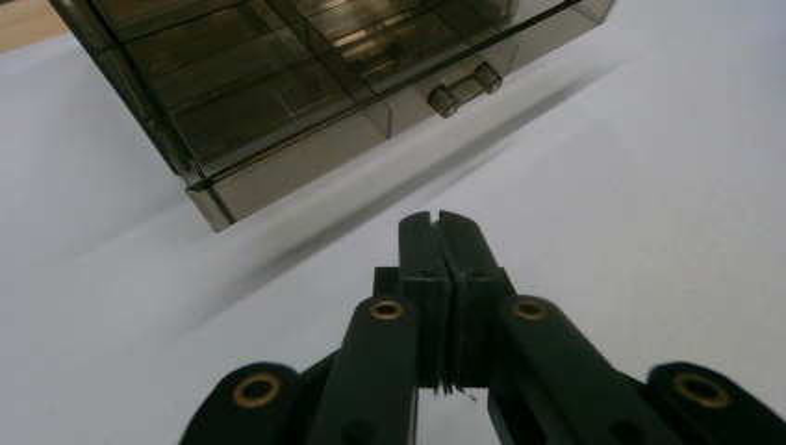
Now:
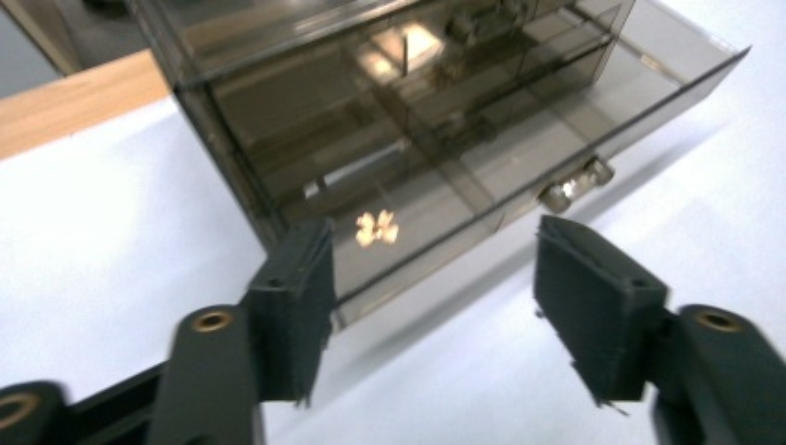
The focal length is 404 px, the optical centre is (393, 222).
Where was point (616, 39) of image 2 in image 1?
out of view
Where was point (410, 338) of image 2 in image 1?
[315, 248]
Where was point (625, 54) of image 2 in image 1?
out of view
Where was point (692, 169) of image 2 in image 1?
[596, 96]
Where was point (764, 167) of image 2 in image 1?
[661, 94]
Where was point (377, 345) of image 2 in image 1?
[282, 256]
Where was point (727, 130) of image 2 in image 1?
[631, 62]
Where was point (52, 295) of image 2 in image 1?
out of view
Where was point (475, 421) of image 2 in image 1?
hidden
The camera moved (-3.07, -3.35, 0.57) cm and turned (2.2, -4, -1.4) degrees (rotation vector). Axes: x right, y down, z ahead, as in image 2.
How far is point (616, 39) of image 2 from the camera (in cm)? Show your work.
Match in image 1: out of view, so can't triangulate
Estimated depth: about 23.6 cm
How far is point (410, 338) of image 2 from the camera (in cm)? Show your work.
Match in image 1: (315, 248)
Lens distortion: small
Without the rotation = (315, 248) rotated by (-2.2, 4, 1.4) degrees = (343, 262)
Shift in y = 262 - 338 = -76 px
Pixels from centre = 262 - 222 = 40 px
Depth = (focal length * move down - pixels from centre * move ahead) / shift = (404 * (-3.35) - 40 * 0.57) / (-76) = (-1353.4 - 22.8) / (-76) = -1376.2 / (-76) = 18.1 cm
